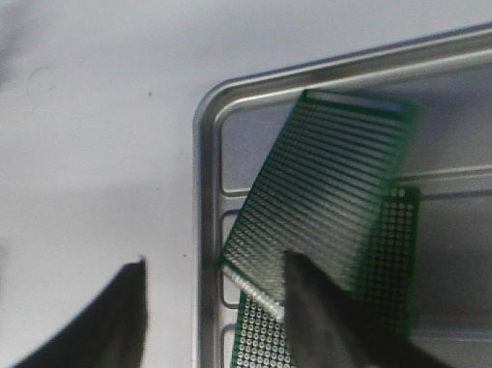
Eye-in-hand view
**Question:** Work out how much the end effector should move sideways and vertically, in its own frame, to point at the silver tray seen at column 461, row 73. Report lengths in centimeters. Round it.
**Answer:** Go 9 cm right and 4 cm up.

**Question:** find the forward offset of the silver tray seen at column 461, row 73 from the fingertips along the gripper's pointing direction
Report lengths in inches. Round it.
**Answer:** Close to 3 in.

